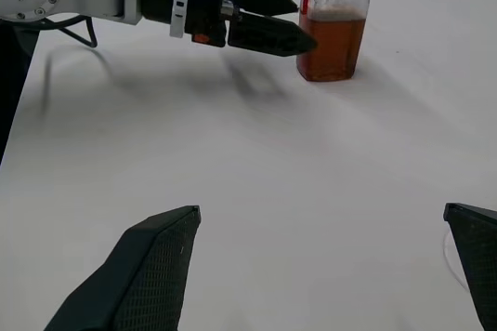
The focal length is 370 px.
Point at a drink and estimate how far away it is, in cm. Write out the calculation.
Pixel: (332, 61)
Edges: (328, 81), (333, 12)
Size in pixels = sqrt((333 - 328)**2 + (81 - 12)**2) = 69 px
Actual size ~ 6.8 cm
Distance = focal length * actual size / size in pixels = 370 * 6.8 / 69 = 36.5 cm
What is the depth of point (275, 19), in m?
0.297
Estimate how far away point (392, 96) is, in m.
0.366
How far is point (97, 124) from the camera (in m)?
0.308
